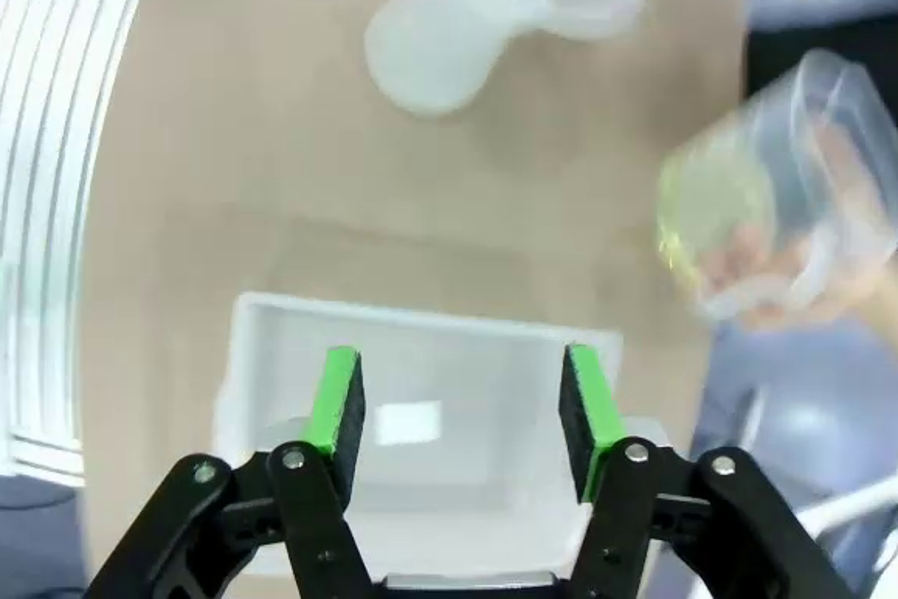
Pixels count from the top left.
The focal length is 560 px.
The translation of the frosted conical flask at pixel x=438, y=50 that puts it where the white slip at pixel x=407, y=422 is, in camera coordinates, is 3 cm left, 31 cm down and 1 cm forward.
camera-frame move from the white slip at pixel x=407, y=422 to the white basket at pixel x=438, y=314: 3 cm right, 9 cm up and 1 cm forward
